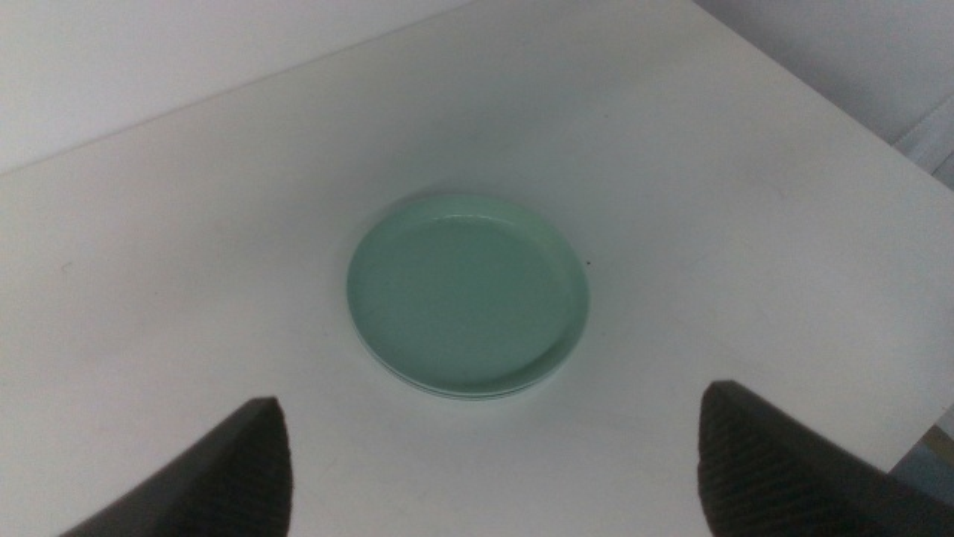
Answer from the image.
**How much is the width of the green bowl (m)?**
Maybe 0.193 metres.

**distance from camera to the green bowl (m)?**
Somewhere near 0.554 metres.

